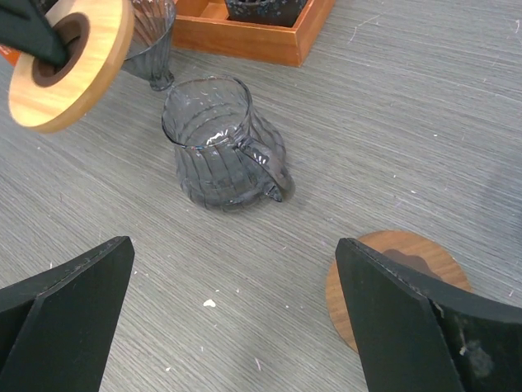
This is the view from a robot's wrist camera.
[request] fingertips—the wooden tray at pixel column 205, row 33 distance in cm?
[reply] The straight-line distance between the gripper tips and the wooden tray at pixel column 205, row 33 is 35.9 centimeters.
